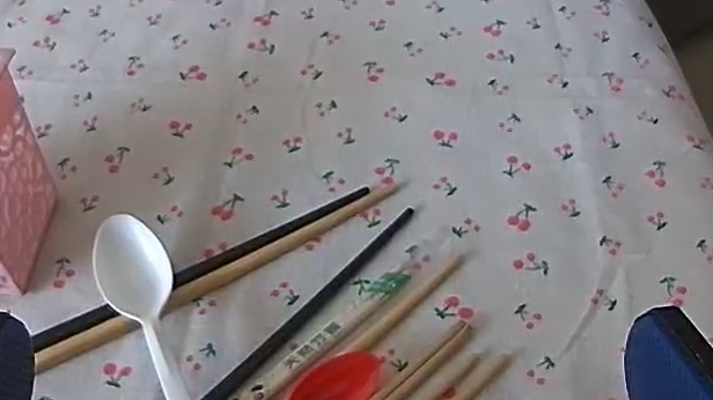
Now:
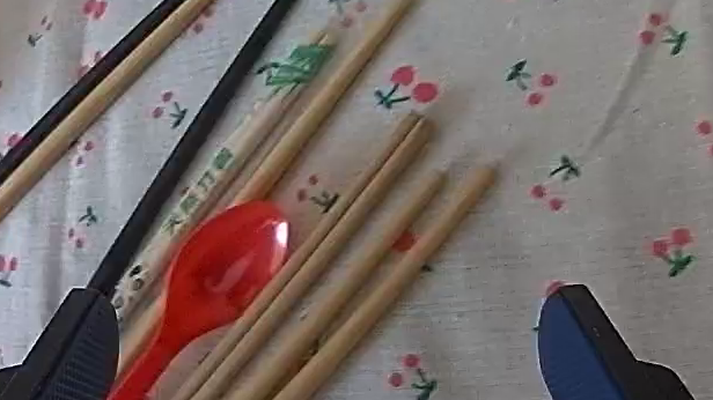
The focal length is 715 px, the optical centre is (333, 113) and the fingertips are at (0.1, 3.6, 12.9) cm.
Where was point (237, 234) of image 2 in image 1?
[345, 373]
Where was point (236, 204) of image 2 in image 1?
[343, 354]
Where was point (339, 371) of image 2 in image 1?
out of view
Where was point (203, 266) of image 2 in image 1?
[316, 390]
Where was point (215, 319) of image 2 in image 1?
out of view
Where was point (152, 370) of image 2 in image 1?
out of view
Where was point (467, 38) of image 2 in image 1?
[491, 287]
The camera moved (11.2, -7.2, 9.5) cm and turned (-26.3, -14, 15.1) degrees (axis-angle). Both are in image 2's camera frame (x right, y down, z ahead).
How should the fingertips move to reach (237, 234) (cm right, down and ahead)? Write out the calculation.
Match in image 1: (345, 373)
Lens distortion: small
Corrected for the turn = (345, 373) rotated by (26.3, 14, -15.1) degrees = (544, 4)
Parallax in x = 544 - 237 = 307 px
Pixels from centre = 544 - 333 = 211 px
Depth = (focal length * move right - pixels from centre * move ahead) / parallax = (715 * 11.2 - 211 * 9.5) / 307 = (8008 - 2004.5) / 307 = 6003.5 / 307 = 19.6 cm
Right of the camera = (x - centre x) * depth / focal length = (237 - 333) * 19.6 / 715 = -2.6 cm
Down from the camera = (y - centre y) * depth / focal length = (234 - 113) * 19.6 / 715 = 3.3 cm
From the fingertips = (right, down, depth) - fingertips = (-2.6, 3.3, 19.6) - (0.1, 3.6, 12.9) = (-2.7, -0.3, 6.7) cm
Between the fingers? no
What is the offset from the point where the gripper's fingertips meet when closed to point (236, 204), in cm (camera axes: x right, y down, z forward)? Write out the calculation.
Match in image 1: (343, 354)
Lens distortion: small
Corrected for the turn = (343, 354) rotated by (26.3, 14, -15.1) degrees = (538, -13)
Parallax in x = 538 - 236 = 302 px
Pixels from centre = 538 - 333 = 205 px
Depth = (focal length * move right - pixels from centre * move ahead) / parallax = (715 * 11.2 - 205 * 9.5) / 302 = (8008 - 1947.5) / 302 = 6060.5 / 302 = 20.1 cm
Right of the camera = (x - centre x) * depth / focal length = (236 - 333) * 20.1 / 715 = -2.7 cm
Down from the camera = (y - centre y) * depth / focal length = (204 - 113) * 20.1 / 715 = 2.6 cm
From the fingertips = (right, down, depth) - fingertips = (-2.7, 2.6, 20.1) - (0.1, 3.6, 12.9) = (-2.8, -1.0, 7.2) cm
Between the fingers? no
